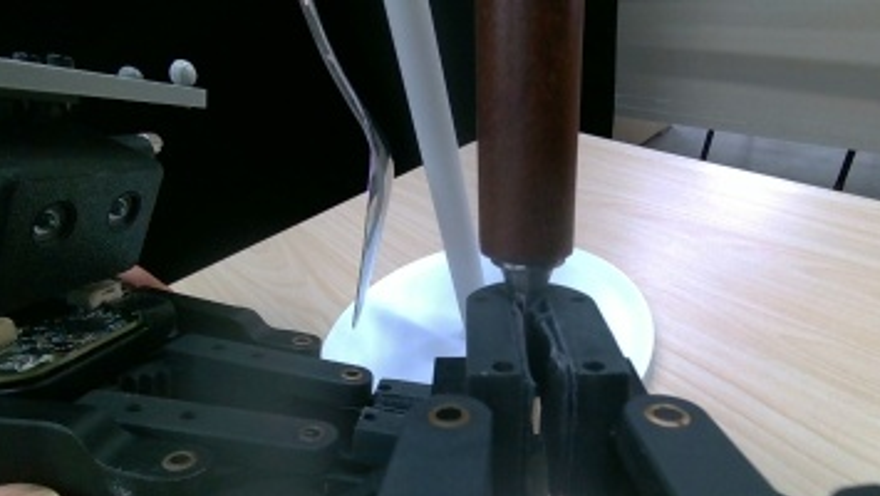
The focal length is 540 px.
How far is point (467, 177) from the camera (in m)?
0.550
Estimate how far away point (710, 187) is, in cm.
45.1
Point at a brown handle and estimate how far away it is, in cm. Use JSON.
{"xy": [526, 35], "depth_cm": 8.9}
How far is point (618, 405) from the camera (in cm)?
7.4
